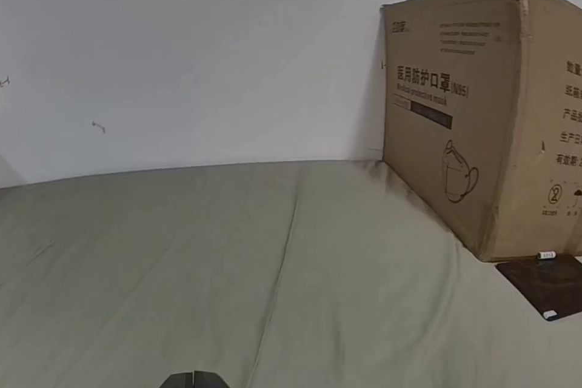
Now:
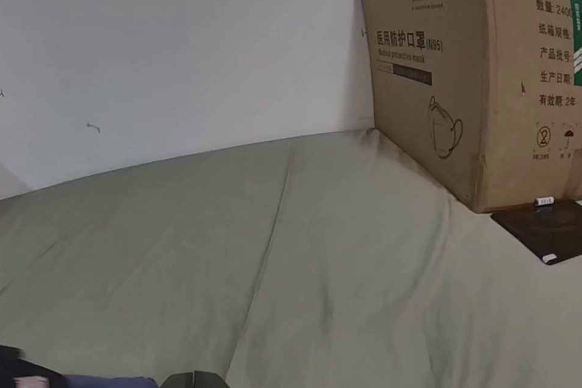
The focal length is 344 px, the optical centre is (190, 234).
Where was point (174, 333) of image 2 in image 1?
[181, 361]
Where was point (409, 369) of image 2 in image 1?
out of view
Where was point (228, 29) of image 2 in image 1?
[250, 44]
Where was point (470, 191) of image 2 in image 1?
[478, 239]
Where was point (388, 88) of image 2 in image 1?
[403, 124]
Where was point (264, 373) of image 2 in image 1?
out of view
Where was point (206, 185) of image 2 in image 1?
[212, 201]
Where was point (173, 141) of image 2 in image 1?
[179, 151]
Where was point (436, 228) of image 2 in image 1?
[445, 274]
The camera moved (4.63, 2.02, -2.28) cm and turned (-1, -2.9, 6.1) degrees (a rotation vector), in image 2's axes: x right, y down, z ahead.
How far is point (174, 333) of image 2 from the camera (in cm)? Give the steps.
Match in image 1: (181, 361)
Lens distortion: small
Corrected for the turn = (181, 361) rotated by (1, 2.9, -6.1) degrees = (212, 354)
Parallax in x = 212 - 174 = 38 px
Pixels from centre = 212 - 190 = 22 px
Depth = (focal length * move right - pixels from centre * move ahead) / parallax = (344 * 4.63 - 22 * (-2.28)) / 38 = (1592.72 - (-50.16)) / 38 = 1642.88 / 38 = 43.2 cm
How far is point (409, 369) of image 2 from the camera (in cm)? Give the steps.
Match in image 1: out of view, so can't triangulate
Estimated depth ≈ 29.1 cm
